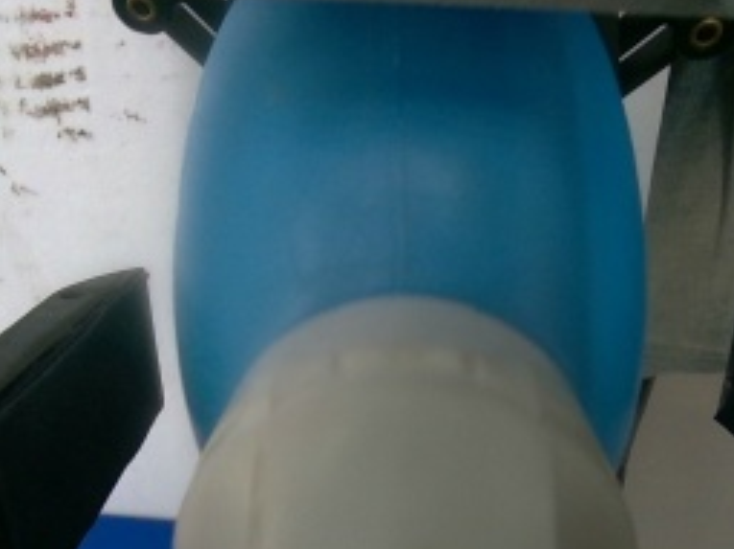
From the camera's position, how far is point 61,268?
0.276 metres

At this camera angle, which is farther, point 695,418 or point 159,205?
point 695,418

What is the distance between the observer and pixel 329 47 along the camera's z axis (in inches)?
3.05

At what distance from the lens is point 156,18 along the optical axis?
101mm

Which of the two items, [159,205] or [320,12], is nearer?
[320,12]

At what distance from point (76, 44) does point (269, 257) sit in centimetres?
21.2

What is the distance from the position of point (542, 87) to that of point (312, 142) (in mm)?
29

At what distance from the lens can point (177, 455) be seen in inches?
11.98

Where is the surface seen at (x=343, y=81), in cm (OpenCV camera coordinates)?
(-0.3, -2.4, 7.6)

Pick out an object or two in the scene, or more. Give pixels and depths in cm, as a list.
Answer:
- blue bottle (407, 205): 7.4 cm

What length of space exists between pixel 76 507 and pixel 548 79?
78 millimetres

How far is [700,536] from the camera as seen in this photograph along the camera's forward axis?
1090 mm

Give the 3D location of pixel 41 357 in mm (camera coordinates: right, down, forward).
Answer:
(-37, 10, 72)

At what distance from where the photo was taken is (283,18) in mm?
81

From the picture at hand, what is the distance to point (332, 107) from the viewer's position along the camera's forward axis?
0.250 ft

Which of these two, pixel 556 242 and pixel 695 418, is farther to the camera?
pixel 695 418

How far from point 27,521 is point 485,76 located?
7.2cm

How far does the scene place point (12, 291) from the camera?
28.3 centimetres
